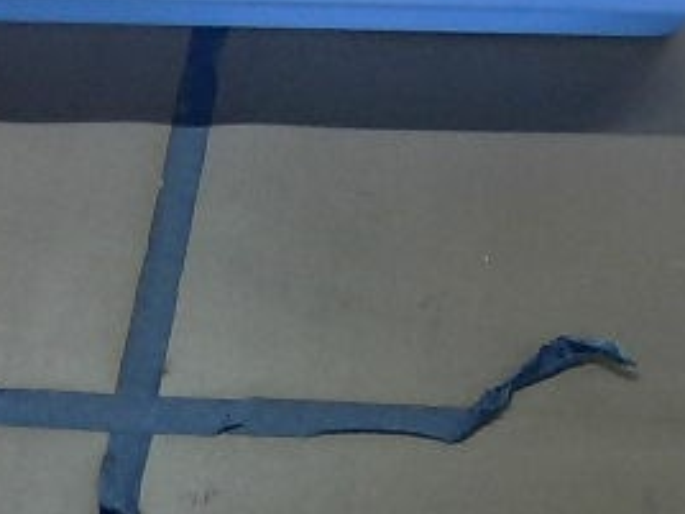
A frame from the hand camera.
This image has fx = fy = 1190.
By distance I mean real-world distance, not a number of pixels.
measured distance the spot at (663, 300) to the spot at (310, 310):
9.0 centimetres
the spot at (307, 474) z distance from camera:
27.2 centimetres
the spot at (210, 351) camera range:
29.2 centimetres
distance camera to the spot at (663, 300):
29.9 centimetres
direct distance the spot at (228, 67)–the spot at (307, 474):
13.2 centimetres
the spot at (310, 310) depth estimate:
29.9 centimetres
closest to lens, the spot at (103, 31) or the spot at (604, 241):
the spot at (604, 241)
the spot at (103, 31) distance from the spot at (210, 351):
11.7 centimetres
